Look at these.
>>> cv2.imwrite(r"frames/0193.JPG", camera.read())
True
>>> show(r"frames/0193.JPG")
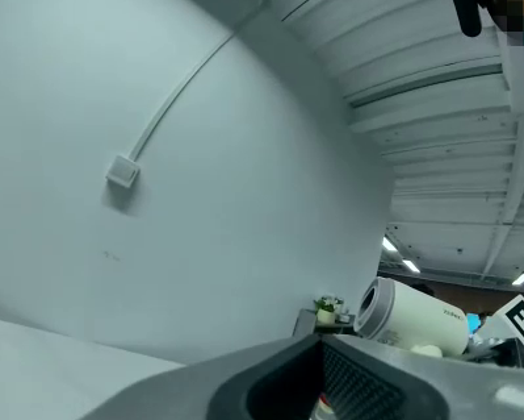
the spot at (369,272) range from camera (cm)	136.7
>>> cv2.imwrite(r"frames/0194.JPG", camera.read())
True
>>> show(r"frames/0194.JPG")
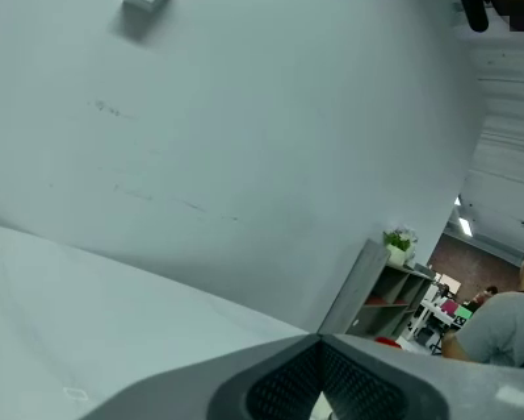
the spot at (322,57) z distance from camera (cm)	45.9
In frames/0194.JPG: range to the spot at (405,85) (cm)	56.2
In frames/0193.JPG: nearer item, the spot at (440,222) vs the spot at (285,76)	spot at (285,76)
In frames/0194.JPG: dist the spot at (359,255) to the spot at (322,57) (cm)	70.1
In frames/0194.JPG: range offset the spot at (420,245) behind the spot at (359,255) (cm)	20.3
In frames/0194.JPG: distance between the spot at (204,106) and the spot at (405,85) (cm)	69.8
